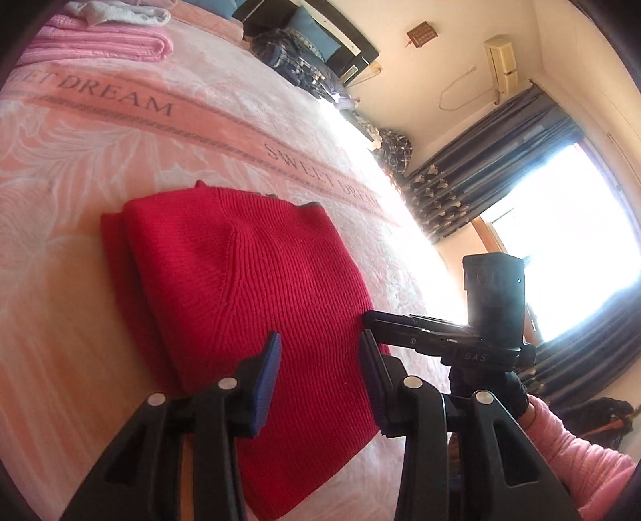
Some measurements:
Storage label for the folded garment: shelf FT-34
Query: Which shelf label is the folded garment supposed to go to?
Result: Shelf FT-34
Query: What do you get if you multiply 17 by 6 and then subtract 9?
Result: 93
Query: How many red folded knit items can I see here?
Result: One
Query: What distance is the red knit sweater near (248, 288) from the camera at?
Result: 16.0cm
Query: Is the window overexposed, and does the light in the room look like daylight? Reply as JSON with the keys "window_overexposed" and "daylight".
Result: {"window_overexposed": true, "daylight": true}
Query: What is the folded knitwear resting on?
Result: A bed with a patterned cover
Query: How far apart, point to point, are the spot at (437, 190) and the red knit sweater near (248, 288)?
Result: 281.9cm
